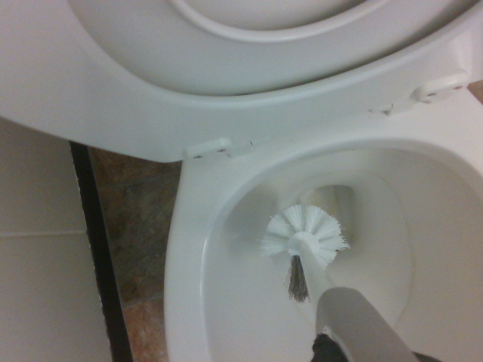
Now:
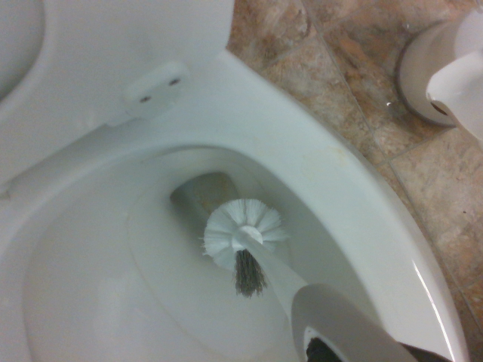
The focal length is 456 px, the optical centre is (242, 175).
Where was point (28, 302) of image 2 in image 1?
[225, 237]
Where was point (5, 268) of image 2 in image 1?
[237, 199]
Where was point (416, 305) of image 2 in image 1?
out of view
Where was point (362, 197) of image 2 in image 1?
out of view
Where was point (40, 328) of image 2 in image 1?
[223, 263]
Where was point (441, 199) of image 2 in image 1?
out of view
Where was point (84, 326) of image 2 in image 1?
[238, 277]
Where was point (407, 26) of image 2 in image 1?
out of view
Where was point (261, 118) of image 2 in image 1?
out of view
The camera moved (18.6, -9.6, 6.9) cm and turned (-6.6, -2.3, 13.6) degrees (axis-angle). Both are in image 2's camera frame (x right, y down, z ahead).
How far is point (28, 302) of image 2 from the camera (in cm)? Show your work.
Same point in image 1: (225, 237)
Lens distortion: small
With the camera's turn undone = (225, 237) rotated by (6.6, 2.3, -13.6) degrees = (252, 185)
Parallax in x = 252 - 28 = 224 px
Pixels from centre = 252 - 242 = 10 px
Depth = (focal length * move right - pixels from centre * move ahead) / parallax = (456 * 18.6 - 10 * 6.9) / 224 = (8481.6 - 69) / 224 = 8412.6 / 224 = 37.6 cm
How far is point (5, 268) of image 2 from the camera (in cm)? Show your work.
Same point in image 1: (237, 199)
Lens distortion: small
With the camera's turn undone = (237, 199) rotated by (6.6, 2.3, -13.6) degrees = (255, 145)
Parallax in x = 255 - 5 = 250 px
Pixels from centre = 255 - 242 = 13 px
Depth = (focal length * move right - pixels from centre * move ahead) / parallax = (456 * 18.6 - 13 * 6.9) / 250 = (8481.6 - 89.7) / 250 = 8391.9 / 250 = 33.6 cm
